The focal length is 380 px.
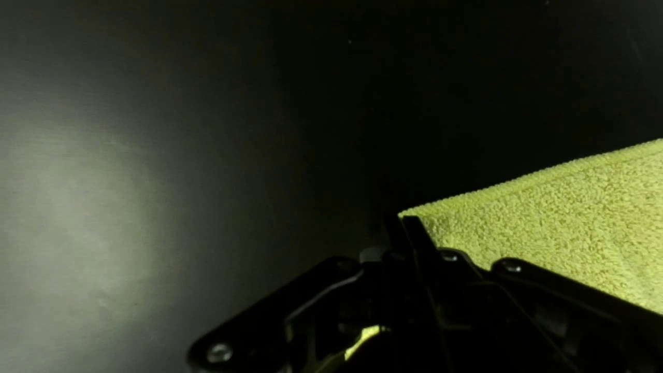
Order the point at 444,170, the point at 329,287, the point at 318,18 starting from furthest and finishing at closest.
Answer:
the point at 444,170 → the point at 318,18 → the point at 329,287

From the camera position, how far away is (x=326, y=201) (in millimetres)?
180

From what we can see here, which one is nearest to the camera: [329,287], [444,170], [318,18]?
[329,287]

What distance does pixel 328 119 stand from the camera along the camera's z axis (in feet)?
0.56

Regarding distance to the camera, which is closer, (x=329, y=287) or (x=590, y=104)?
(x=329, y=287)

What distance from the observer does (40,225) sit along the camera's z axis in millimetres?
172

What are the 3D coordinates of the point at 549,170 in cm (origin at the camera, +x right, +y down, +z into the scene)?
(10.3, -0.9, 18.1)

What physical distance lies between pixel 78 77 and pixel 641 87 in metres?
0.25

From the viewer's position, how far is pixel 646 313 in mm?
99

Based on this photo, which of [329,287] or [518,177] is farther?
[518,177]

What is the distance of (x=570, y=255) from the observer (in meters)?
0.18

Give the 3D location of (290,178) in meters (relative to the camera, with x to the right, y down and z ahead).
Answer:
(-0.020, -0.004, 0.176)

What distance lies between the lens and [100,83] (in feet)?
0.52

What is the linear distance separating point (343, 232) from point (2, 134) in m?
0.15

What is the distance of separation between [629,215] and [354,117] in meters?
0.14

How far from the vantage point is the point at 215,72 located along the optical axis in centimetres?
16.1

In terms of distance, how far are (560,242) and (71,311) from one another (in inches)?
9.37

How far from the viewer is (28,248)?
6.85 inches

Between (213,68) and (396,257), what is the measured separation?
0.355 feet

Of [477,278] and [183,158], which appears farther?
[183,158]

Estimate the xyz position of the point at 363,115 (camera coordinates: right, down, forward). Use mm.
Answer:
(13, -33, 171)

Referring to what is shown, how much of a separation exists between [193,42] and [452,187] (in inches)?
5.23

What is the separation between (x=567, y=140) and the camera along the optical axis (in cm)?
18.1
